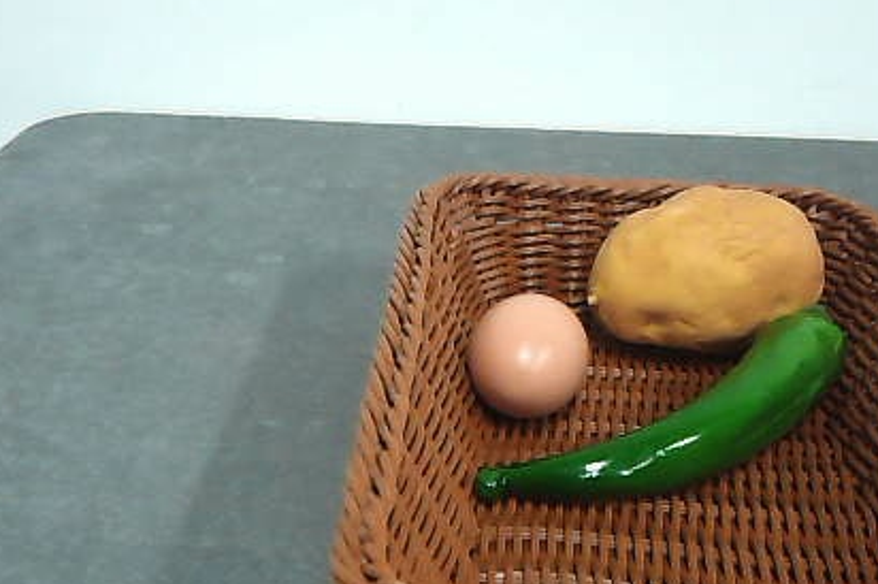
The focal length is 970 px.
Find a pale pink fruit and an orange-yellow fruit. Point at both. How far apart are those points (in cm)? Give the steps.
Pale pink fruit: at (529, 354), depth ≈ 33.6 cm
Orange-yellow fruit: at (706, 269), depth ≈ 36.4 cm
Offset across the image ≈ 7.9 cm
Depth offset = 36.4 - 33.6 = 2.8 cm
Total distance = sqrt(offset across the image^2 + depth offset^2) = sqrt(7.9^2 + 2.8^2) = 8.4 cm
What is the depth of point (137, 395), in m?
0.391
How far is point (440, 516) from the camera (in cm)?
28.1
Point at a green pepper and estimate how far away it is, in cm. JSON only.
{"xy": [683, 431], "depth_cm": 31.2}
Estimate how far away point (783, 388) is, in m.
0.329
